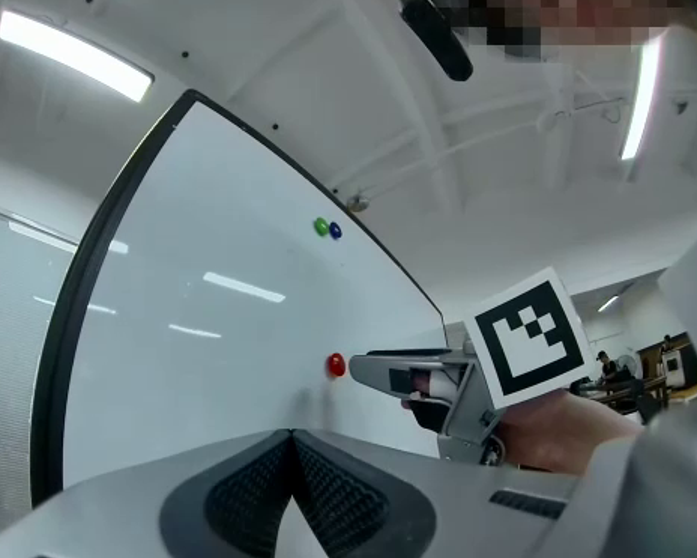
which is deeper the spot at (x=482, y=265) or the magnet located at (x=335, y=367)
The farther one is the spot at (x=482, y=265).
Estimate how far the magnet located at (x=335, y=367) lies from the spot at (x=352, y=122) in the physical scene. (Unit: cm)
That's roughly 259.3 cm.
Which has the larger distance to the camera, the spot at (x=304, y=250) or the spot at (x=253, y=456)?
The spot at (x=304, y=250) is more distant.
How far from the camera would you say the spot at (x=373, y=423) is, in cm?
It's about 30.2 cm away.
